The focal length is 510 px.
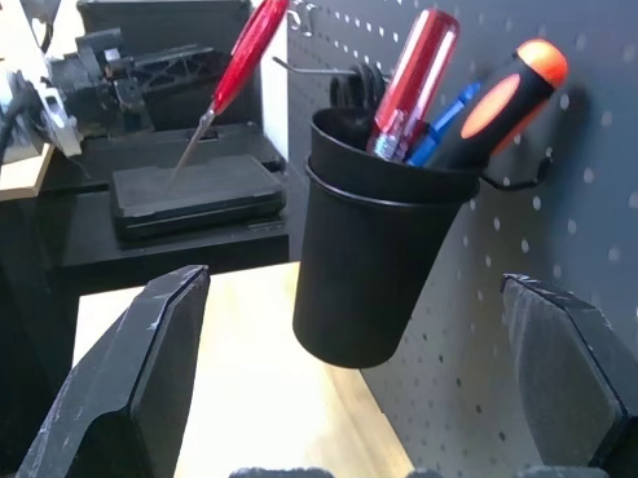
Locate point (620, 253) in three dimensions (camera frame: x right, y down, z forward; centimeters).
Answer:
(12.3, 0.6, 20.8)

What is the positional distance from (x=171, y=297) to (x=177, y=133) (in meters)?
1.345

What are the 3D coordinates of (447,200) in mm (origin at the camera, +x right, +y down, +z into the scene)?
(54, -16, 218)

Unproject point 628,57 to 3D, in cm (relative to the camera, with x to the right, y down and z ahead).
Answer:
(11.7, -6.9, 19.4)

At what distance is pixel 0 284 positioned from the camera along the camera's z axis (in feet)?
2.650

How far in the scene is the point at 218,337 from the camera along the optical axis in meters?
0.568

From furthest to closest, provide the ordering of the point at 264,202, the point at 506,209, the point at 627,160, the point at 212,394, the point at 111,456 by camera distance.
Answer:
the point at 264,202 → the point at 212,394 → the point at 506,209 → the point at 627,160 → the point at 111,456

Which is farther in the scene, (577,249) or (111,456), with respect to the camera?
(577,249)

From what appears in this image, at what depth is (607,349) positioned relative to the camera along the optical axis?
0.295 feet

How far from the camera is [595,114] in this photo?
211 mm

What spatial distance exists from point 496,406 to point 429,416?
3.87 inches

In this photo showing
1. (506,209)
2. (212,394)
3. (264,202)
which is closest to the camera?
(506,209)

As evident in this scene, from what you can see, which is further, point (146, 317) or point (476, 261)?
point (476, 261)

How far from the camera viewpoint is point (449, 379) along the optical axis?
0.355m

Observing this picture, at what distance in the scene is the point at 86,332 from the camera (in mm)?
565

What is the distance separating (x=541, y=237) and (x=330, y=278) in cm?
10.6

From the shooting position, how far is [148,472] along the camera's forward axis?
0.083 m

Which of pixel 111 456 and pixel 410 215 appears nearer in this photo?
pixel 111 456

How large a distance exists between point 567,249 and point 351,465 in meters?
0.289

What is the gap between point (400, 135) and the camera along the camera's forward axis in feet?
0.850

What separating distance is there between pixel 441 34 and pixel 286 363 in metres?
0.379

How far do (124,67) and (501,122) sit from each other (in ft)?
0.777

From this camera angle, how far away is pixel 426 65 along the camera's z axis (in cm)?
25.3
